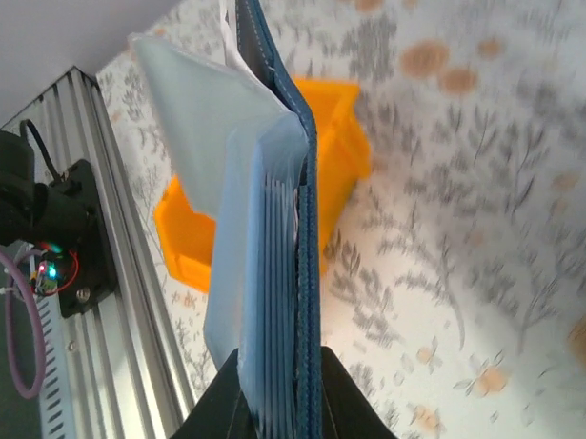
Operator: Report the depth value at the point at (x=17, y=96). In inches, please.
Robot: Maybe 24.3 in.
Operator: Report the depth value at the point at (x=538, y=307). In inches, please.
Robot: Maybe 10.2 in.
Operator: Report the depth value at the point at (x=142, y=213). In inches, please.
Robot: Maybe 17.2 in.
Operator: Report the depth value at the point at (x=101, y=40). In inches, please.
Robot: Maybe 24.1 in.
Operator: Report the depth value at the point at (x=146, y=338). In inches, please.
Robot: Maybe 14.6 in.
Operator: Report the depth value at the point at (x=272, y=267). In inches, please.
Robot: Maybe 3.0 in.
